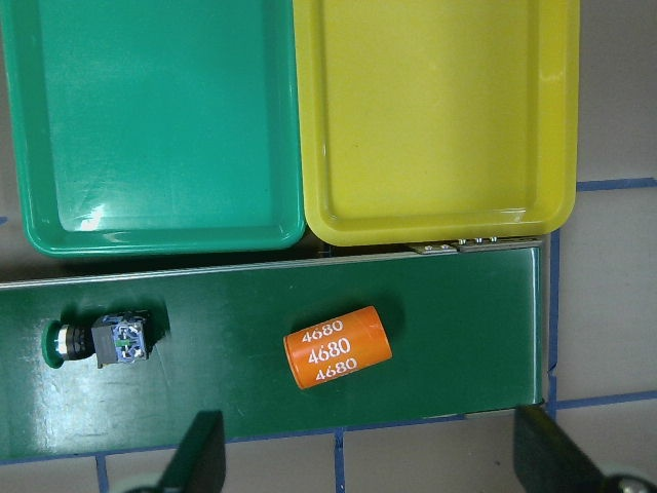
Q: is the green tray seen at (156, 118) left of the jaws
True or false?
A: true
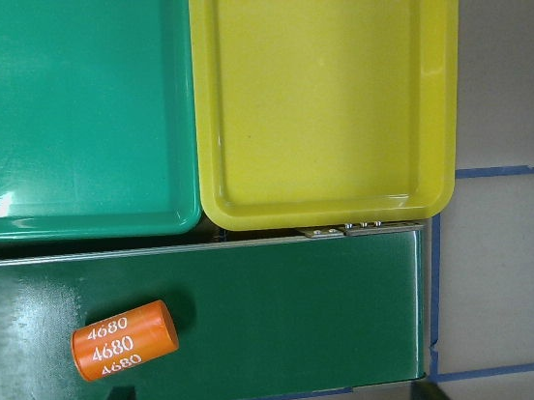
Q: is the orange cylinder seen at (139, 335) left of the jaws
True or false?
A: true
